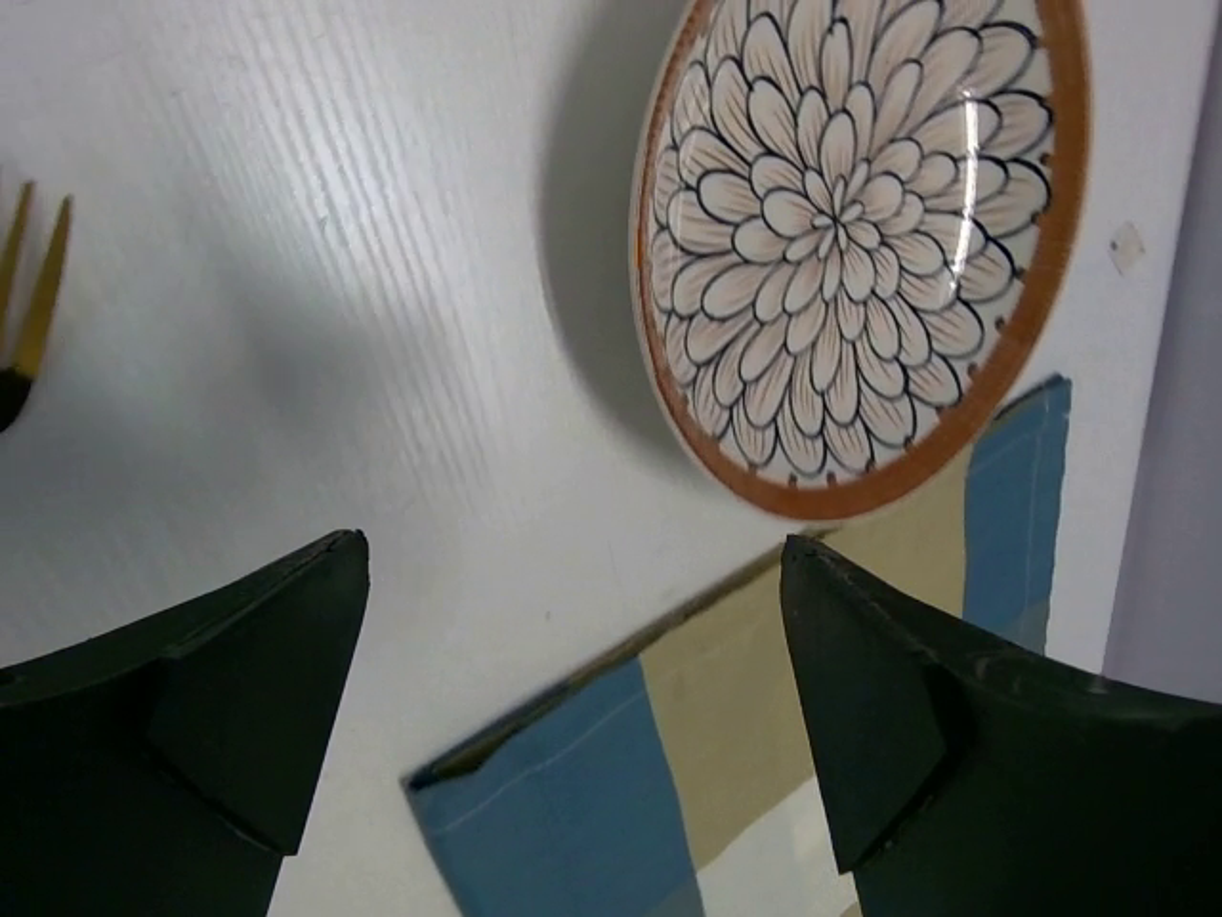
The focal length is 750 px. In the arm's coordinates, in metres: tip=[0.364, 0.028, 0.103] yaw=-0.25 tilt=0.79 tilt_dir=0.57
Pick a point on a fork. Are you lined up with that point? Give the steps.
Fork: pixel (44, 291)
Where the gripper would land if it went straight down: (409, 441)
Error right in the picture ≈ -0.078 m
Error up in the picture ≈ 0.048 m
Picture right, in the arm's axes = (cos(yaw), sin(yaw)) = (cos(-0.25), sin(-0.25)) = (0.969, -0.247)
Picture up, in the arm's axes = (-sin(yaw), cos(yaw)) = (0.247, 0.969)
Move = error right × picture right + error up × picture up = -0.078 × (0.969, -0.247) + 0.048 × (0.247, 0.969) = (-0.064, 0.066) m
Target = tip + move = (0.364, 0.028) + (-0.064, 0.066) = (0.300, 0.094) m
Distance to move = √((-0.064)² + 0.066²) = 0.092 m
Lined up (within 0.02 m)? 0.092 ≥ 0.02, so no
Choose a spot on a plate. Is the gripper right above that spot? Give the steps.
Plate: pixel (863, 167)
Where the gripper would land if it went straight down: (409, 441)
Error right in the picture ≈ 0.167 m
Error up in the picture ≈ 0.078 m
Picture right, in the arm's axes = (cos(yaw), sin(yaw)) = (cos(-0.25), sin(-0.25)) = (0.969, -0.247)
Picture up, in the arm's axes = (-sin(yaw), cos(yaw)) = (0.247, 0.969)
Move = error right × picture right + error up × picture up = 0.167 × (0.969, -0.247) + 0.078 × (0.247, 0.969) = (0.181, 0.034) m
Target = tip + move = (0.364, 0.028) + (0.181, 0.034) = (0.545, 0.062) m
Distance to move = √(0.181² + 0.034²) = 0.184 m
Lined up (within 0.02 m)? 0.184 ≥ 0.02, so no
